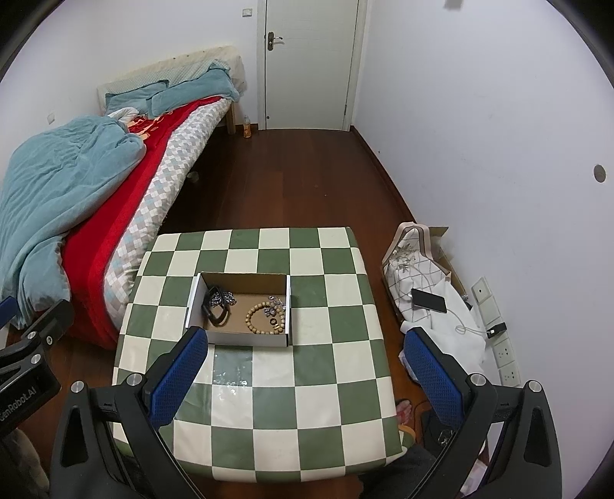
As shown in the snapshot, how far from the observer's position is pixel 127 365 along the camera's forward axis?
0.344 metres

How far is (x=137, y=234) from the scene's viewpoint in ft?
1.832

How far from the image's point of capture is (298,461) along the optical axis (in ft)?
0.925

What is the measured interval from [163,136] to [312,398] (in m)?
1.237

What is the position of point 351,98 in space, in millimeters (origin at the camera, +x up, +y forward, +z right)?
(1549, 1844, 440)

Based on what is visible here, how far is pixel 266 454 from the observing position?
0.943ft

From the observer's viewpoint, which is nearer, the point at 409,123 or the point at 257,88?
the point at 409,123

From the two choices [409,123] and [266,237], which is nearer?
[266,237]

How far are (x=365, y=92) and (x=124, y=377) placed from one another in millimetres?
2310

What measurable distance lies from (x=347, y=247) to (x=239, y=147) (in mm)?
1671

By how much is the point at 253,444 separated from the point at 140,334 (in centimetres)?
31.4

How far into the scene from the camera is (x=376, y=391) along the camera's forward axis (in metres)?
0.366

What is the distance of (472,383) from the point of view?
0.063 meters

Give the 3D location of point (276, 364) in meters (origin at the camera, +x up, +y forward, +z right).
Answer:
(-0.185, 0.391, -0.051)

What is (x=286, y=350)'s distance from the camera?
41.0 centimetres

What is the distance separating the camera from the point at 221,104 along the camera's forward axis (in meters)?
1.348
